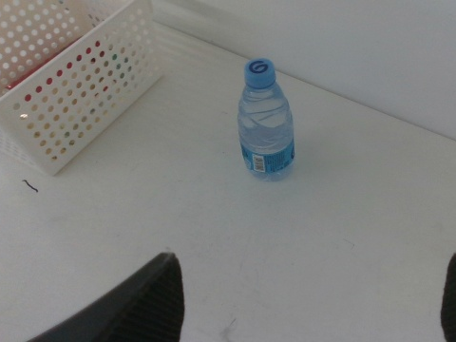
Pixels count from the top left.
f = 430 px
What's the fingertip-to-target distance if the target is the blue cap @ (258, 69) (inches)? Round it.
14 inches.

